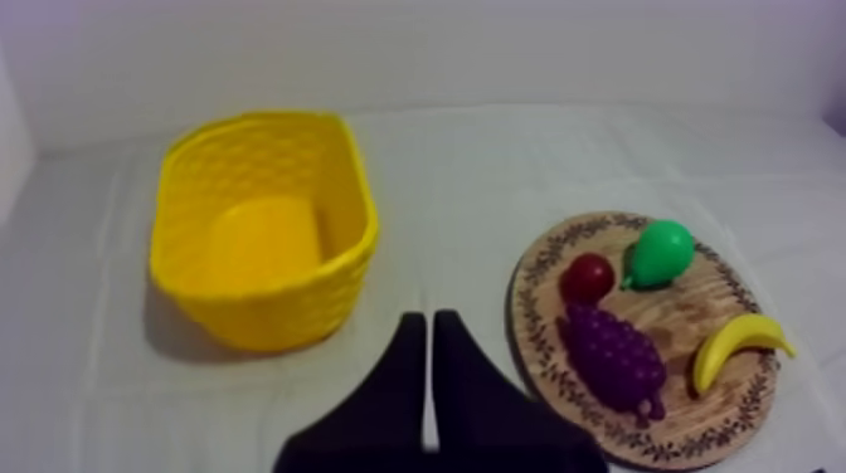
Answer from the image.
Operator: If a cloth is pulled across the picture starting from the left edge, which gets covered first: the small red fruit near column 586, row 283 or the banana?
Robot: the small red fruit
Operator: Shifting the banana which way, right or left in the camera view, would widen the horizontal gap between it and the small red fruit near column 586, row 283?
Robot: right
